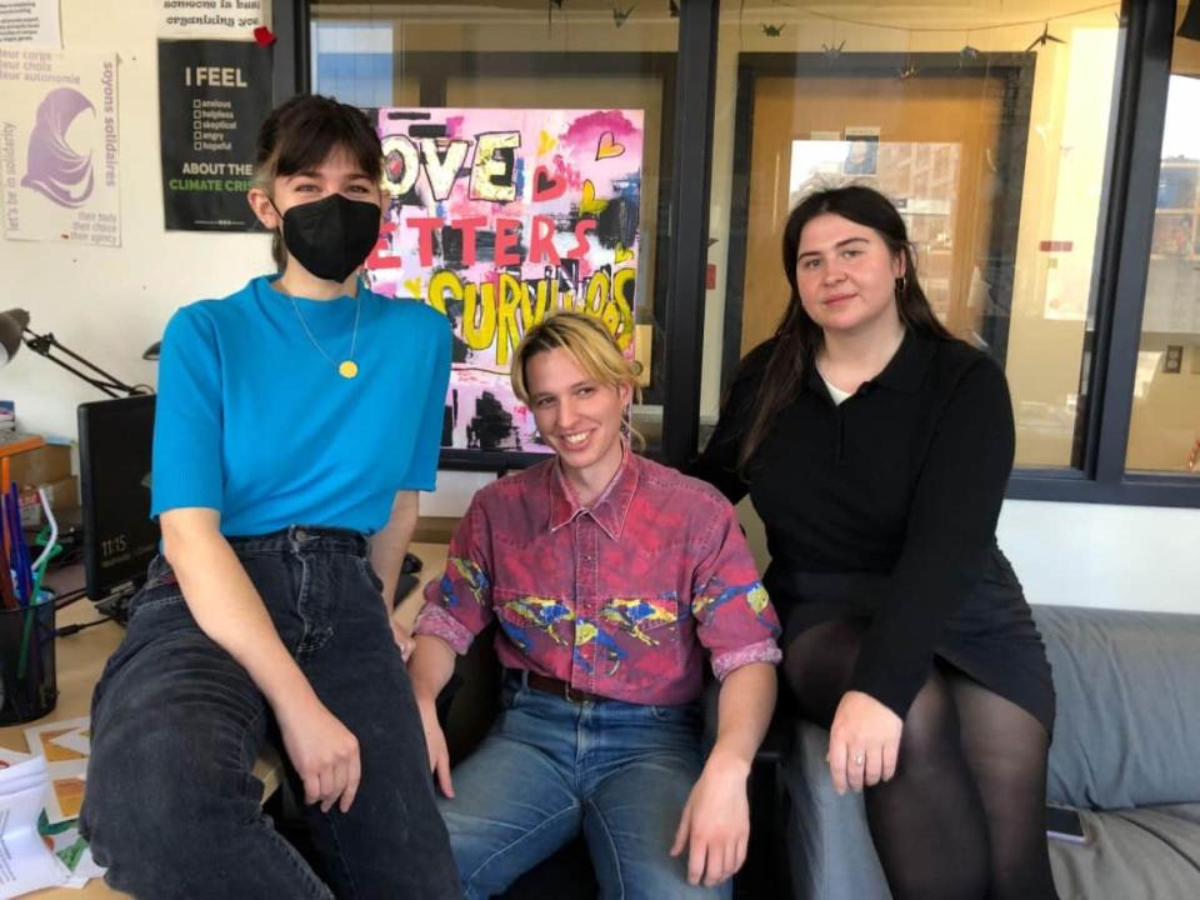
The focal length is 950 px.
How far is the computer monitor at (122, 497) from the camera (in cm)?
156.3
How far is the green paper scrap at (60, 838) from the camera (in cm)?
104.7
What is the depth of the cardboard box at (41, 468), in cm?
221.7
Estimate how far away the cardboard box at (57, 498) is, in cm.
221.7
